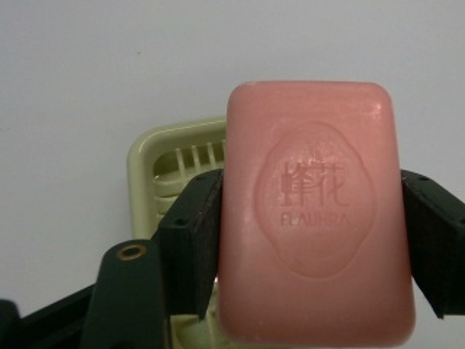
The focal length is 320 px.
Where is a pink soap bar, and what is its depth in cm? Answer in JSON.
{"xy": [316, 275], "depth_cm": 7.7}
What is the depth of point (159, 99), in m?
0.213
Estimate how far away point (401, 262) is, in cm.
8.1
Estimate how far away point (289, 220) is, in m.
0.080
